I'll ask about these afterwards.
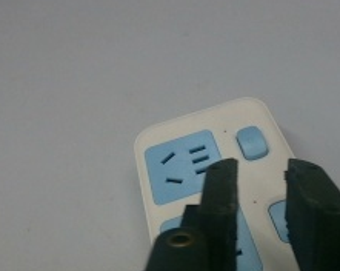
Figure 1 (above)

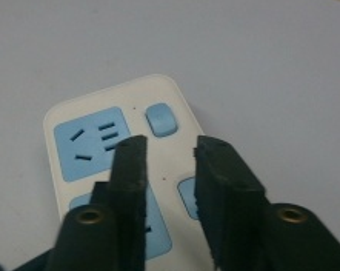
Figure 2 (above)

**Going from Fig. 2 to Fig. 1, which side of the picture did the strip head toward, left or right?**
Right

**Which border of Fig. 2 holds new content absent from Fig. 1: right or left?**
Right

